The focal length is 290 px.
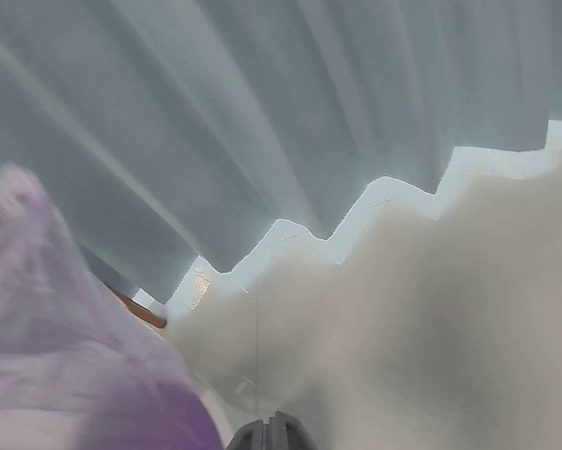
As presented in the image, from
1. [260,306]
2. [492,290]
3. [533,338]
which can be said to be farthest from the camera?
[260,306]

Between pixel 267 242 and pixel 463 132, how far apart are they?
40.8cm

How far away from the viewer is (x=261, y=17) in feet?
1.021

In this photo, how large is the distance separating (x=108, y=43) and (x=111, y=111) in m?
0.088

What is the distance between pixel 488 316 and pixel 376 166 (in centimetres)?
30.4

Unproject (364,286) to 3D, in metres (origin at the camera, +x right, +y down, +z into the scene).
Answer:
(0.126, 0.089, 0.419)

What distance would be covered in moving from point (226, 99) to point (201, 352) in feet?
1.374

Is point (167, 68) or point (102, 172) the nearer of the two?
point (167, 68)

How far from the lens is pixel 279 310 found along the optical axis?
1.531ft

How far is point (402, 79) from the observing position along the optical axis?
13.14 inches

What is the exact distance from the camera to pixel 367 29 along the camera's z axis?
31.6cm

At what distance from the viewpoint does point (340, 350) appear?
1.213ft

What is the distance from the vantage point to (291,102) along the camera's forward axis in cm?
36.4

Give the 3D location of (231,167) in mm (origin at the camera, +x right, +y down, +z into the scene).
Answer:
(-80, -95, 475)

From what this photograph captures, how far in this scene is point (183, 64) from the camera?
13.46 inches

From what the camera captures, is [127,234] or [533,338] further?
[127,234]

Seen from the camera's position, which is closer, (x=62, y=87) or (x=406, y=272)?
(x=62, y=87)

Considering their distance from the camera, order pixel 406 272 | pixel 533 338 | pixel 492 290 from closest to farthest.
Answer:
pixel 533 338, pixel 492 290, pixel 406 272

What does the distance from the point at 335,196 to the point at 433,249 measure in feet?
0.557

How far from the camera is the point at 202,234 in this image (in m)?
0.495

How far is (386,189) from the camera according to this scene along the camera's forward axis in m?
0.524

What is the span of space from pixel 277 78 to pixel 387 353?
36.7cm

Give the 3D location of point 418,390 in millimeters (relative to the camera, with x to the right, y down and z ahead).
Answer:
(165, 187, 287)
